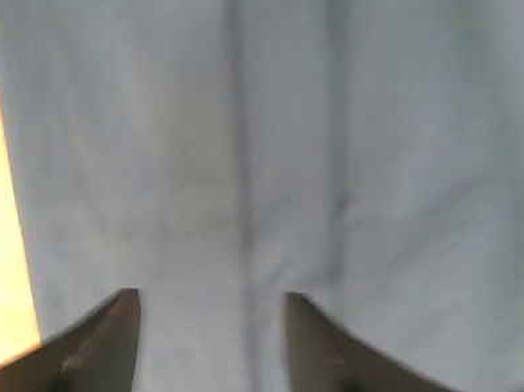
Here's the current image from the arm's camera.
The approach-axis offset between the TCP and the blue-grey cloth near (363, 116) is 9cm.
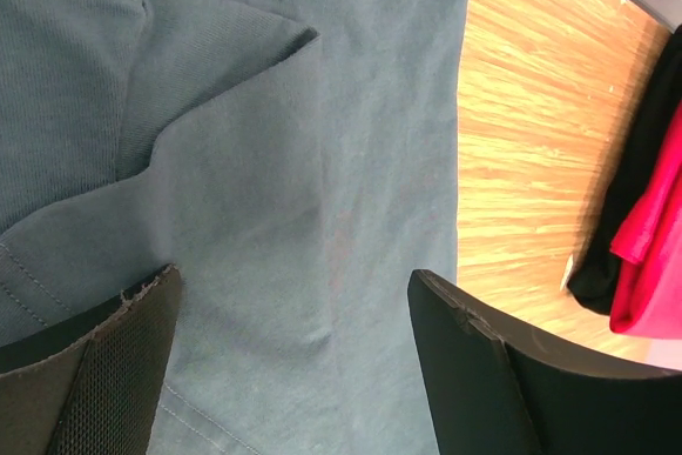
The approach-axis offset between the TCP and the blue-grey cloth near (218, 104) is 4cm.
